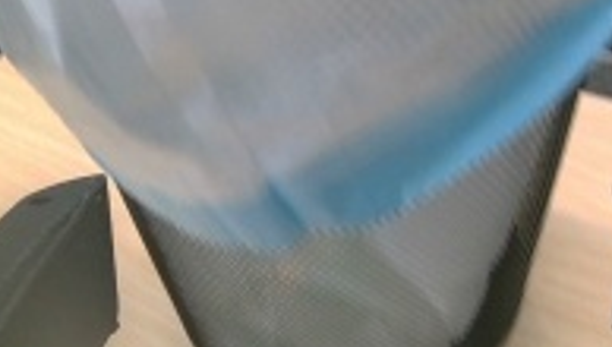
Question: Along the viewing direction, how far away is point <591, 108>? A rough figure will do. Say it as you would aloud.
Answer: Forty-eight centimetres

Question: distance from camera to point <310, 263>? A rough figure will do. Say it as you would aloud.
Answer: Twenty-five centimetres

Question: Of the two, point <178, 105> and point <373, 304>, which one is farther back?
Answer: Point <373, 304>

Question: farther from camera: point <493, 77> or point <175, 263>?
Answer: Point <175, 263>

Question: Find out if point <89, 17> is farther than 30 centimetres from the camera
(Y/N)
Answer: N

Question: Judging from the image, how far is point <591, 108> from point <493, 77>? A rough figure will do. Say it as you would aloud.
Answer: Thirty-five centimetres

